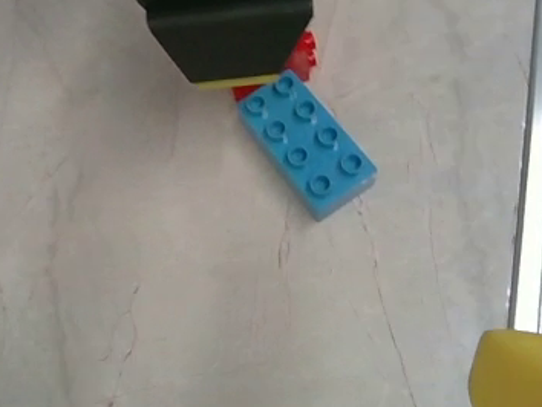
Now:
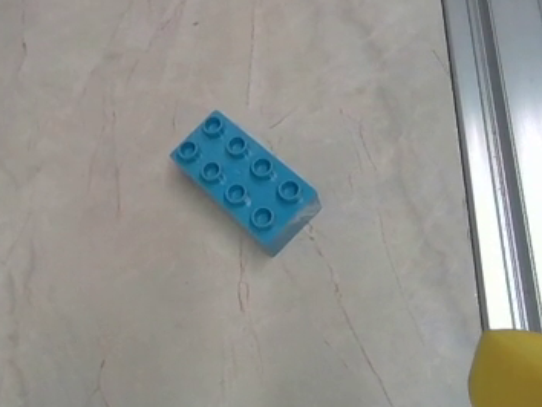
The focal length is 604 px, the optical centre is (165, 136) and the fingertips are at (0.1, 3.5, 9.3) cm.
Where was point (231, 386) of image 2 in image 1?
[258, 334]
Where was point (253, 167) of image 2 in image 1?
[319, 134]
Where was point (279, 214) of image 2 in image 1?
[337, 185]
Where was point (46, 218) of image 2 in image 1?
[99, 141]
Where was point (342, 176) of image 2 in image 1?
[400, 159]
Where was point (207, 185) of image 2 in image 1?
[269, 142]
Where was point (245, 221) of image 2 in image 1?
[302, 184]
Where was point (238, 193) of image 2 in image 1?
[300, 156]
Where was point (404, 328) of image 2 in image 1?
[433, 313]
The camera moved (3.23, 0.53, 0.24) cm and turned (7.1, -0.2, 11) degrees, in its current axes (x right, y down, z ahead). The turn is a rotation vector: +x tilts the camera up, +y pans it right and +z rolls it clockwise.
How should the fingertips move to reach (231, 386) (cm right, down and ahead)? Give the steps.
Same point in image 1: (258, 334)
Lens distortion: small
Corrected for the turn = (258, 334) rotated by (-7.1, 0.2, -11) degrees = (310, 397)
Shift in x = 310 - 231 = 79 px
Pixels from centre = 310 - 165 = 145 px
Depth = (focal length × move right - pixels from centre × move ahead) / shift = (604 × 3.23 - 145 × 0.24) / 79 = (1950.92 - 34.8) / 79 = 1916.12 / 79 = 24.3 cm
Right of the camera = (x - centre x) × depth / focal length = (231 - 165) × 24.3 / 604 = 2.7 cm
Down from the camera = (y - centre y) × depth / focal length = (386 - 136) × 24.3 / 604 = 10.1 cm
Offset = (right, down, depth) - fingertips = (2.7, 10.1, 24.3) - (0.1, 3.5, 9.3) = (2.6, 6.6, 15.0) cm
Is that point where the fingertips would close? no
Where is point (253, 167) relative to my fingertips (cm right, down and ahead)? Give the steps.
Same point in image 1: (319, 134)
Lens distortion: small
Corrected for the turn = (319, 134) rotated by (-7.1, 0.2, -11) degrees = (326, 179)
Shift in x = 326 - 253 = 73 px
Pixels from centre = 326 - 165 = 161 px
Depth = (focal length × move right - pixels from centre × move ahead) / shift = (604 × 3.23 - 161 × 0.24) / 73 = (1950.92 - 38.64) / 73 = 1912.28 / 73 = 26.2 cm
Right of the camera = (x - centre x) × depth / focal length = (253 - 165) × 26.2 / 604 = 3.8 cm
Down from the camera = (y - centre y) × depth / focal length = (167 - 136) × 26.2 / 604 = 1.3 cm
Offset = (right, down, depth) - fingertips = (3.8, 1.3, 26.2) - (0.1, 3.5, 9.3) = (3.7, -2.2, 16.9) cm
Is that point where the fingertips would close? no
